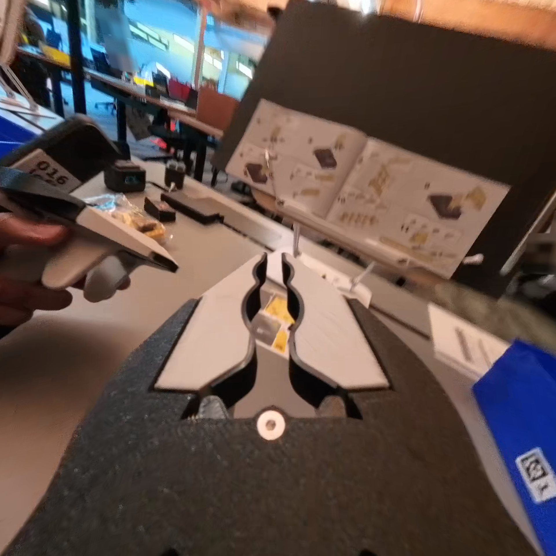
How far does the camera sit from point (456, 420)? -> 5.7 centimeters.
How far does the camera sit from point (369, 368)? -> 6.9 centimeters.
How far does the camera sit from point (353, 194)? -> 33.2 centimeters.
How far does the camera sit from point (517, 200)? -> 28.4 centimeters.
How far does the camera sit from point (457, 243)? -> 30.2 centimeters.
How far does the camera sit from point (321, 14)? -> 34.5 centimeters.
